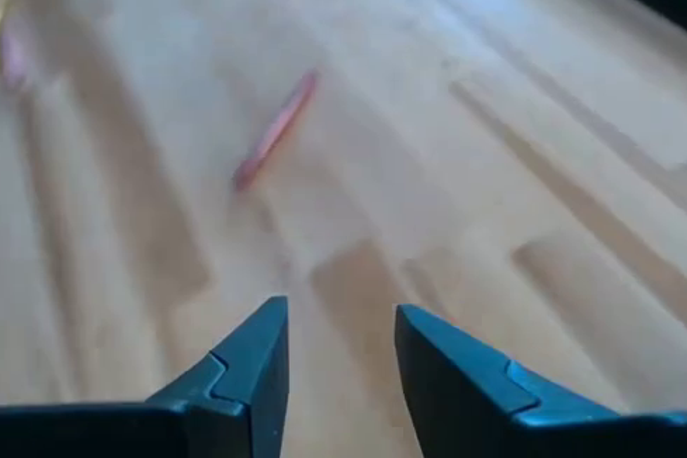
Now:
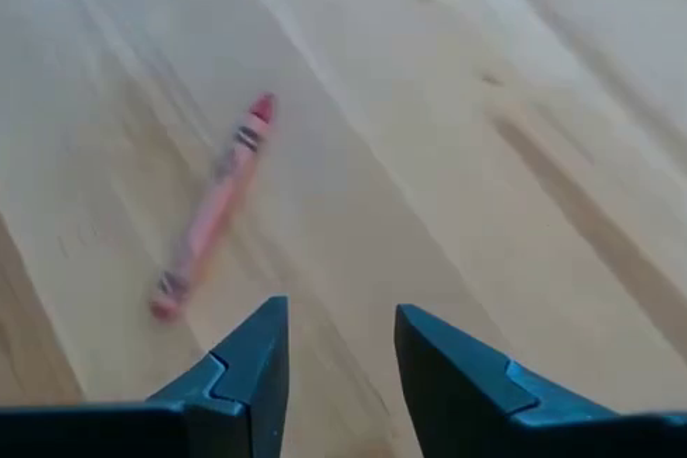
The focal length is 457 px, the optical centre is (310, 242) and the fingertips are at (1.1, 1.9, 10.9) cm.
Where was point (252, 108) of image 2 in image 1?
[303, 79]
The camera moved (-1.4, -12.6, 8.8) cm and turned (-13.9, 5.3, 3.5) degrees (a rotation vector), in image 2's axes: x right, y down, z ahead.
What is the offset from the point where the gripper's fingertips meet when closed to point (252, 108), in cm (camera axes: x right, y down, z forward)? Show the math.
Same point in image 1: (303, 79)
Lens distortion: small
Corrected for the turn = (303, 79) rotated by (13.9, -5.3, -3.5) degrees = (242, -60)
Shift in y = -60 − 108 = -168 px
Pixels from centre = -60 − 242 = -302 px
Depth = (focal length × move down − pixels from centre × move ahead) ÷ shift = (457 × (-12.6) − (-302) × 8.8) ÷ (-168) = (-5758.2 − (-2657.6)) ÷ (-168) = -3100.6 ÷ (-168) = 18.5 cm
Right of the camera = (x − centre x) × depth ÷ focal length = (252 − 310) × 18.5 ÷ 457 = -2.3 cm
Down from the camera = (y − centre y) × depth ÷ focal length = (108 − 242) × 18.5 ÷ 457 = -5.4 cm
From the fingertips = (right, down, depth) − fingertips = (-2.3, -5.4, 18.5) − (1.1, 1.9, 10.9) = (-3.4, -7.3, 7.6) cm
Is that point where the fingertips would close? no
